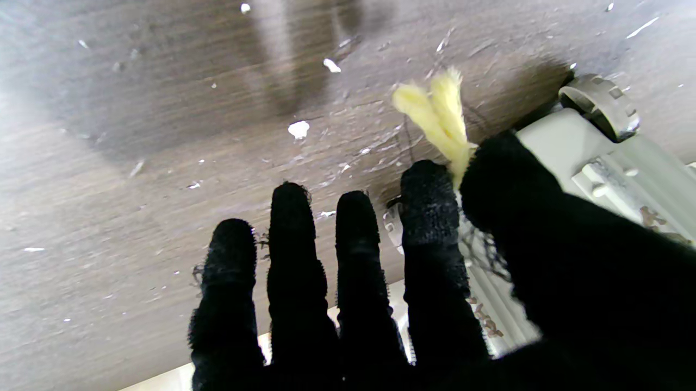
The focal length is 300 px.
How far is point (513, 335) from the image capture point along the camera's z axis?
0.205 m

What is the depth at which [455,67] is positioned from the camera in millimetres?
180

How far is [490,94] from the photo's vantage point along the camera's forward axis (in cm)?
21.7

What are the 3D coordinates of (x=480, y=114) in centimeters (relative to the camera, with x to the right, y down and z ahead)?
(10.6, -6.8, 23.3)

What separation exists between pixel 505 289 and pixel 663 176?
0.125 metres

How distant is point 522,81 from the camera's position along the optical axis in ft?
0.719

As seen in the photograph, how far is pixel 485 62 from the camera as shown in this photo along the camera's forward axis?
0.616 feet

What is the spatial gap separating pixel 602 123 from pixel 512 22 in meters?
0.112

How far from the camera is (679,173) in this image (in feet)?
0.624

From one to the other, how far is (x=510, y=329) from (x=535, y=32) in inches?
7.76

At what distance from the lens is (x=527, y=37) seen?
0.604ft

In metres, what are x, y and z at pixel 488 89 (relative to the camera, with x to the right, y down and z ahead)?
(0.103, -0.079, 0.212)

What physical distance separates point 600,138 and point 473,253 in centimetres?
12.4

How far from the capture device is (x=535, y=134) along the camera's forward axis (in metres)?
0.236

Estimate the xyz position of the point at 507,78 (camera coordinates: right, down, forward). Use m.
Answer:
(0.115, -0.087, 0.210)

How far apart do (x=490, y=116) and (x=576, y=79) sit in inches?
2.47

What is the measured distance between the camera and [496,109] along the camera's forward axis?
0.779ft

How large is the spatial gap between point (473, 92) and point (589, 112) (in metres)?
0.095
